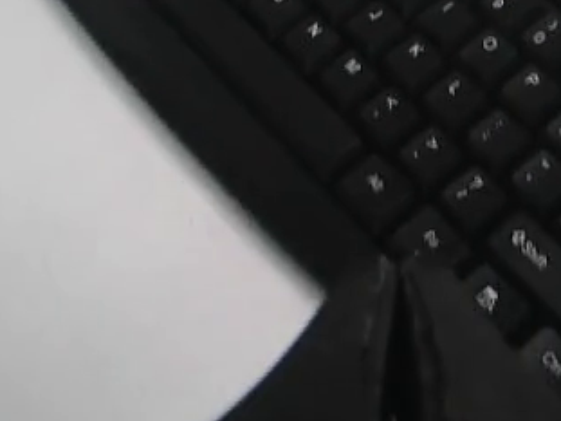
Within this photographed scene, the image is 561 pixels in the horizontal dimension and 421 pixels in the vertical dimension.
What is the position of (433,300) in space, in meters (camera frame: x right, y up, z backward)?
(0.017, -0.010, -0.101)

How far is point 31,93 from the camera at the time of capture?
1.028 ft

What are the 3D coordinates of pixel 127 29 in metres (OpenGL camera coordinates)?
(-0.051, 0.061, -0.303)

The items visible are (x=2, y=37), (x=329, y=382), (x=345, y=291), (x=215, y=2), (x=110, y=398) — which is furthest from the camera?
(x=2, y=37)

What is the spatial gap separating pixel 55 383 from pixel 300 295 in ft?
0.24

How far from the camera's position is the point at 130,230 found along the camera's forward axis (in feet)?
0.95

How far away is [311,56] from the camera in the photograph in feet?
0.93

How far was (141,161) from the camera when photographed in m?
0.30

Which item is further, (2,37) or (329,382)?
(2,37)

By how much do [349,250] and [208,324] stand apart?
4.8 centimetres

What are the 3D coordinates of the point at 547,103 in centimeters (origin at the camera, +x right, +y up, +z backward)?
(8.2, 3.2, -26.4)

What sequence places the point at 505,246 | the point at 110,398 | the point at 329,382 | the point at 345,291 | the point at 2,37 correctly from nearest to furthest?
1. the point at 329,382
2. the point at 345,291
3. the point at 505,246
4. the point at 110,398
5. the point at 2,37

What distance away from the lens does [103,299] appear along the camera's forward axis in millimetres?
282

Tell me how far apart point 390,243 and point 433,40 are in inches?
2.76

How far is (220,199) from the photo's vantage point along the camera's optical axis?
0.29m

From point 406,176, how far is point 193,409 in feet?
0.29

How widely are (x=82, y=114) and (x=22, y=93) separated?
2.3 centimetres

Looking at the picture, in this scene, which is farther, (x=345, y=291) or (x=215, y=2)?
(x=215, y=2)

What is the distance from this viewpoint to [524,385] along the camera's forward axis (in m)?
0.08

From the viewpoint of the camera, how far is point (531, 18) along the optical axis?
0.28m

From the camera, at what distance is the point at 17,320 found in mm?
282

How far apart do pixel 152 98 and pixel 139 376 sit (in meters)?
0.09

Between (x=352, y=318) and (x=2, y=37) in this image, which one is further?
(x=2, y=37)
